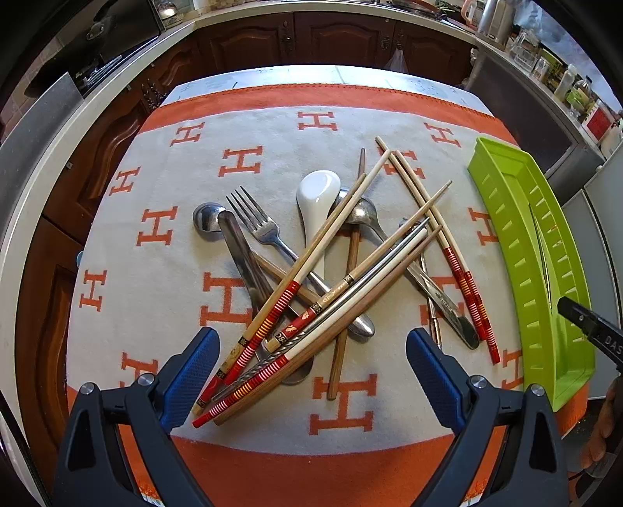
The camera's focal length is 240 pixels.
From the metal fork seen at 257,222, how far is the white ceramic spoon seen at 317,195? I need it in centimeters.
5.7 centimeters
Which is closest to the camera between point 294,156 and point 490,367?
point 490,367
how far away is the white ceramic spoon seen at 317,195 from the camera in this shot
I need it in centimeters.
19.2 centimeters
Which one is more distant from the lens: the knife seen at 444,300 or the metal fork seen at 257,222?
the metal fork
